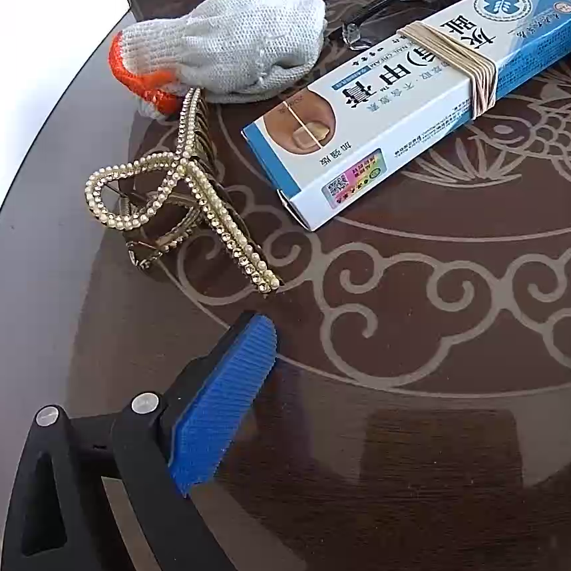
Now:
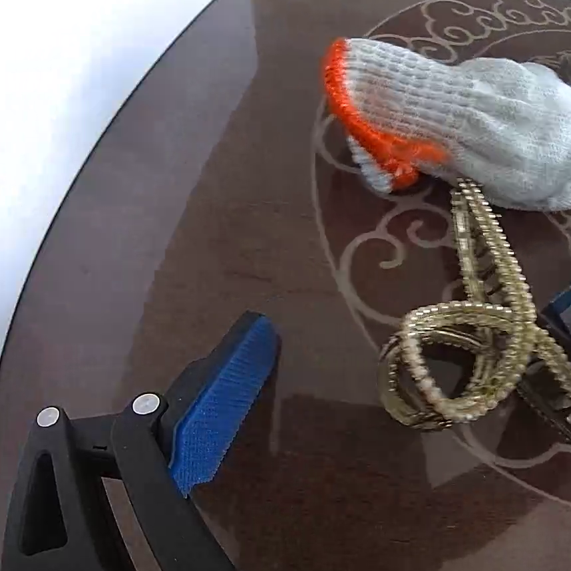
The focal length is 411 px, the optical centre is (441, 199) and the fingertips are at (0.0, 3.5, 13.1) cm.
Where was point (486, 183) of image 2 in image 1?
[203, 84]
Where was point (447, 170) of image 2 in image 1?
[183, 86]
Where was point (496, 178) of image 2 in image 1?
[205, 76]
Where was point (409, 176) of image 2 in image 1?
[164, 100]
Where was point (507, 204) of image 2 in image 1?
[230, 97]
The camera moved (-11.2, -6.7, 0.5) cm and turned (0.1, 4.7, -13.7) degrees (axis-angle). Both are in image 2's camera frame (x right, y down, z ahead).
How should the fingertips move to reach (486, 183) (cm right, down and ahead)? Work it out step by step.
In image 1: (203, 84)
Lens distortion: too large to triangulate
Depth by eye ≈ 13.8 cm
Right of the camera = (x - centre x) · depth / focal length = (486 - 441) · 13.8 / 411 = 1.5 cm
Down from the camera = (y - centre y) · depth / focal length = (183 - 199) · 13.8 / 411 = -0.5 cm
Offset = (right, down, depth) - fingertips = (1.5, -0.5, 13.8) - (0.0, 3.5, 13.1) = (1.5, -4.0, 0.7) cm
Between the fingers? no
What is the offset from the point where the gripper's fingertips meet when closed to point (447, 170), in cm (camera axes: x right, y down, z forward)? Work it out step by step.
In image 1: (183, 86)
Lens distortion: too large to triangulate
Depth by eye ≈ 13.8 cm
Right of the camera = (x - centre x) · depth / focal length = (447 - 441) · 13.8 / 411 = 0.2 cm
Down from the camera = (y - centre y) · depth / focal length = (170 - 199) · 13.8 / 411 = -1.0 cm
Offset = (right, down, depth) - fingertips = (0.2, -1.0, 13.8) - (0.0, 3.5, 13.1) = (0.2, -4.5, 0.7) cm
Between the fingers? no
